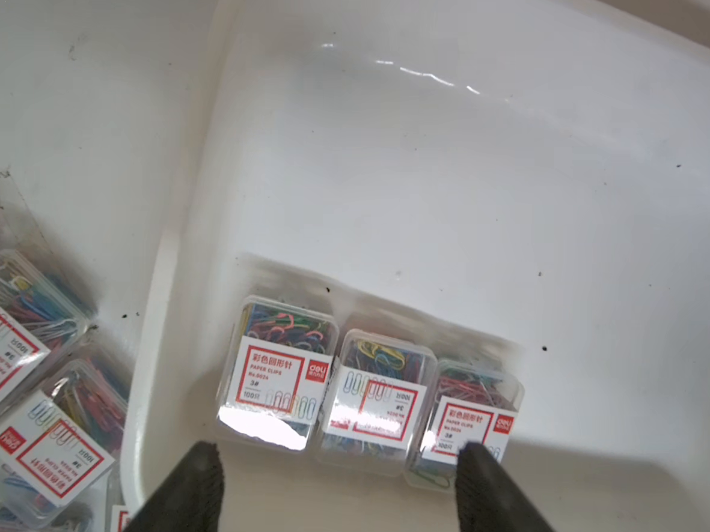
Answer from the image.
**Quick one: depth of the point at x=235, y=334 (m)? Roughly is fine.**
0.20 meters.

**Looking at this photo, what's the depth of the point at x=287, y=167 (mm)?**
208 millimeters.

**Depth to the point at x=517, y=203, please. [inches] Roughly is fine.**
9 inches.

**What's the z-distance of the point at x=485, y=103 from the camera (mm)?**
219 millimeters.

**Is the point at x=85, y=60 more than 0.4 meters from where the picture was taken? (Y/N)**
N.

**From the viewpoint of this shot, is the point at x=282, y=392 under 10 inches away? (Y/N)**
Y.

